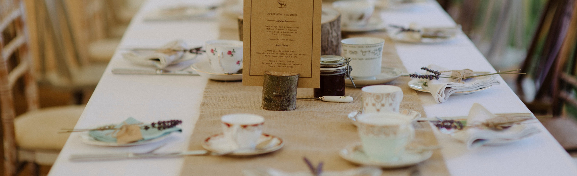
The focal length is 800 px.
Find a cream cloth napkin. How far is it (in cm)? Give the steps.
Pixel: (491, 134)
Opposite edges: (454, 133), (538, 132)
Size in pixels = √((538 − 454)² + (133 − 132)²) = 84 px
Physical size ≈ 14.7 cm
Depth = focal length × physical size ÷ size in pixels = 800 × 14.7 ÷ 84 = 140.0 cm
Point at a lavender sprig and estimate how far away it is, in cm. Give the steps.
Pixel: (438, 74)
Opposite edges: (408, 74), (525, 73)
Size in pixels = √((525 − 408)² + (74 − 73)²) = 117 px
Physical size ≈ 24.8 cm
Depth = focal length × physical size ÷ size in pixels = 800 × 24.8 ÷ 117 = 169.6 cm
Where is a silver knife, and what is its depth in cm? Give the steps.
Pixel: (135, 156)
Opposite edges: (68, 158), (227, 153)
Size in pixels = √((227 − 68)² + (158 − 153)²) = 159 px
Physical size ≈ 26.5 cm
Depth = focal length × physical size ÷ size in pixels = 800 × 26.5 ÷ 159 = 133.3 cm
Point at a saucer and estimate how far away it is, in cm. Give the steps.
Pixel: (402, 162)
Opposite edges: (339, 154), (427, 159)
Size in pixels = √((427 − 339)² + (159 − 154)²) = 88 px
Physical size ≈ 14.4 cm
Depth = focal length × physical size ÷ size in pixels = 800 × 14.4 ÷ 88 = 130.9 cm
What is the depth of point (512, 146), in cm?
139.8
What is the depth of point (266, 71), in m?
1.59
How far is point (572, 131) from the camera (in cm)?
229.0
